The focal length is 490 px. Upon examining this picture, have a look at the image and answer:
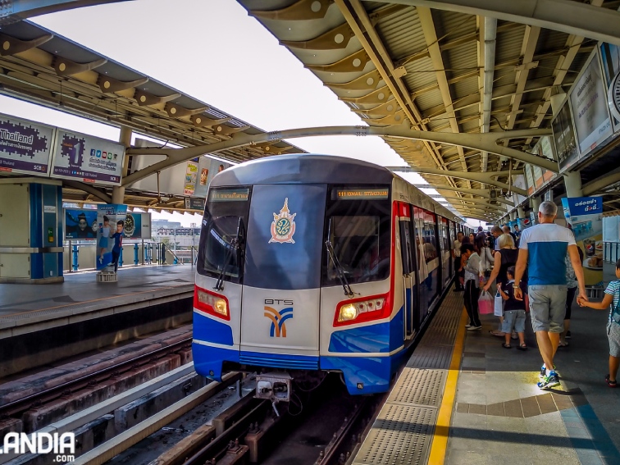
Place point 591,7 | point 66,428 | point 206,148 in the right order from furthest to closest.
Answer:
point 206,148 → point 66,428 → point 591,7

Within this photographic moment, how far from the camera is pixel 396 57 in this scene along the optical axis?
354 inches

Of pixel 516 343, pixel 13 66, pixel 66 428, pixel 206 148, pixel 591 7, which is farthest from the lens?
pixel 206 148

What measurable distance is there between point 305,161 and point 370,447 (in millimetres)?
2990

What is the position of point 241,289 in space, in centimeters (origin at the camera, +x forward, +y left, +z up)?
(525, 74, -62)

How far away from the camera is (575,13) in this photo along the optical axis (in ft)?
16.4

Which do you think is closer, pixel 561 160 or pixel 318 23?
pixel 318 23

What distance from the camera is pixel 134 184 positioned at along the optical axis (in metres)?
16.1

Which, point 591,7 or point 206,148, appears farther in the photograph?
point 206,148

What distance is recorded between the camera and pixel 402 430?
4.36m

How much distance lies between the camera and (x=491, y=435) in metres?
4.08

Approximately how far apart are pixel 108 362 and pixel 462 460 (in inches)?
290

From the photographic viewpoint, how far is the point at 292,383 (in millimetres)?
5325

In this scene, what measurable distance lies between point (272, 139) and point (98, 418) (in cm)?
950

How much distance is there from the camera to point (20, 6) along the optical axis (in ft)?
20.7

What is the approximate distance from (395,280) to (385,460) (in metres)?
1.93

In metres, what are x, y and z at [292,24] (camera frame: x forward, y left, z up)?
(6.99, 0.26, 3.00)

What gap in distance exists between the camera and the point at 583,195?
11346mm

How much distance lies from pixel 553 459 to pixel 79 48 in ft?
32.0

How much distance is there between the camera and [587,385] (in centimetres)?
526

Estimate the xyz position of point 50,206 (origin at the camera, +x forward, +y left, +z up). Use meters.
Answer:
(13.42, 7.28, 0.74)

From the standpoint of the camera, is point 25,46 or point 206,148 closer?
point 25,46

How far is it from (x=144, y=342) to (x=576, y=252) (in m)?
9.12
